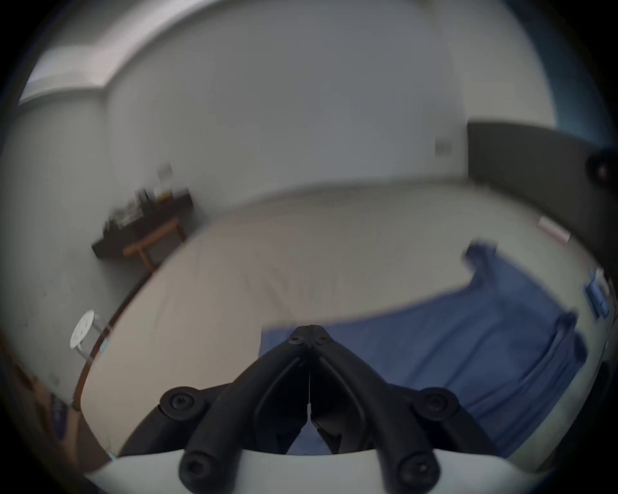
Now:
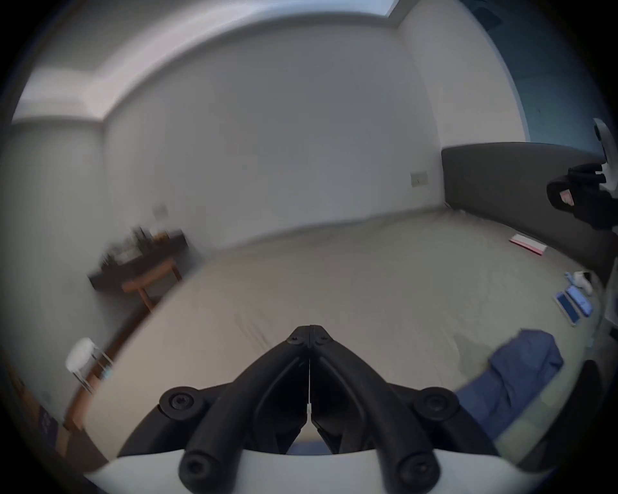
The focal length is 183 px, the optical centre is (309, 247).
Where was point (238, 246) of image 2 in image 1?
[247, 204]
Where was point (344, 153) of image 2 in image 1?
[366, 111]
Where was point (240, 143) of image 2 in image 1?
[252, 96]
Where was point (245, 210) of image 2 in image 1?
[255, 167]
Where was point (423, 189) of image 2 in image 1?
[447, 158]
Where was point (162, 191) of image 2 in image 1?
[167, 150]
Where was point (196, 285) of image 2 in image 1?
[199, 244]
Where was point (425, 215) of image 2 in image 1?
[448, 185]
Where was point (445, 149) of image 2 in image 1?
[471, 123]
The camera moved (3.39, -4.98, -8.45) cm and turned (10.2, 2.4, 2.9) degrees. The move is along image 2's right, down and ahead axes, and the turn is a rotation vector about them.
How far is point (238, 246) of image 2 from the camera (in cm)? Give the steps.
Same point in image 1: (247, 204)
Lens distortion: small
With the camera's turn undone = (247, 204) rotated by (-10.2, -2.4, -2.9) degrees = (239, 240)
Shift in y = 240 - 246 = -6 px, too small to triangulate
Depth by eye ≈ 131.3 cm
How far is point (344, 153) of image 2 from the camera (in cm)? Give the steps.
Same point in image 1: (366, 111)
Lens distortion: too large to triangulate
Depth by eye ≈ 118.3 cm
